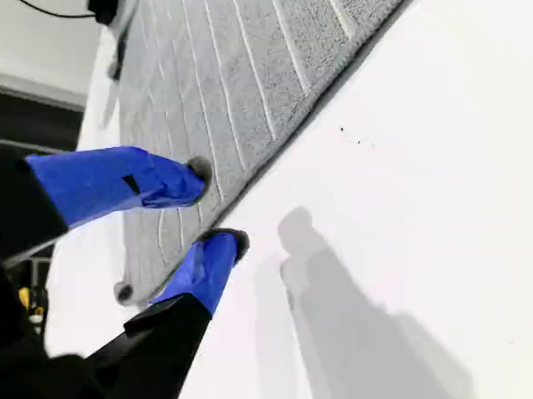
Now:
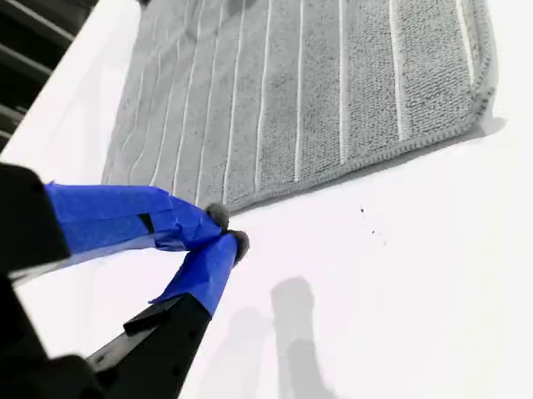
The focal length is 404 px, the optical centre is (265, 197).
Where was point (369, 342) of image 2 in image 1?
[395, 251]
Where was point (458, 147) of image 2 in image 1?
[406, 11]
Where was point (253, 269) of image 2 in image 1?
[265, 244]
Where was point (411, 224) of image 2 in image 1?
[391, 111]
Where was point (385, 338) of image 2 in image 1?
[409, 238]
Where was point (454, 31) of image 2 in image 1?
out of view
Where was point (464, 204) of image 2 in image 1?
[434, 59]
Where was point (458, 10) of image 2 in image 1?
out of view
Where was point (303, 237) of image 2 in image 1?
[298, 186]
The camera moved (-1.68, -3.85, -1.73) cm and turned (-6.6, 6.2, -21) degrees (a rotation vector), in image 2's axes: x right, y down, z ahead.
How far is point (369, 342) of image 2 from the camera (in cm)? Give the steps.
In image 1: (395, 251)
Lens distortion: small
Without the rotation = (395, 251) rotated by (6.6, -6.2, 21) degrees = (329, 238)
Parallax in y = 238 - 342 = -104 px
Pixels from centre = 238 - 197 = 41 px
Depth = (focal length * move down - pixels from centre * move ahead) / parallax = (404 * (-3.85) - 41 * (-1.73)) / (-104) = (-1555.4 - (-70.93)) / (-104) = -1484.47 / (-104) = 14.3 cm
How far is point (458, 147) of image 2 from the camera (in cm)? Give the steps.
In image 1: (406, 11)
Lens distortion: small
Without the rotation = (406, 11) rotated by (6.6, -6.2, 21) degrees = (431, 19)
Parallax in y = 19 - 147 = -128 px
Pixels from centre = 19 - 197 = -178 px
Depth = (focal length * move down - pixels from centre * move ahead) / parallax = (404 * (-3.85) - (-178) * (-1.73)) / (-128) = (-1555.4 - 307.94) / (-128) = -1863.34 / (-128) = 14.6 cm
